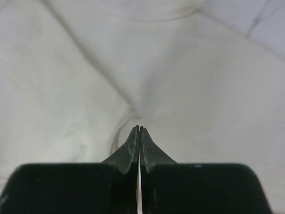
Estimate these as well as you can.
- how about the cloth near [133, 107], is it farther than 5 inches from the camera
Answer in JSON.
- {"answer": true}
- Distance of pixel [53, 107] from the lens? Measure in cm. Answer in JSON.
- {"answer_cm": 16.4}
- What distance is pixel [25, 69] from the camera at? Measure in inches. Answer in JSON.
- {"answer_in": 5.9}
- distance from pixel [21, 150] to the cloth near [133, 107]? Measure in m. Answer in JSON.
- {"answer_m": 0.123}
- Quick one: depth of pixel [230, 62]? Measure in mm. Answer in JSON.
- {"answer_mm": 168}
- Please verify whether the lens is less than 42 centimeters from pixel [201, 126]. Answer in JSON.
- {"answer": true}
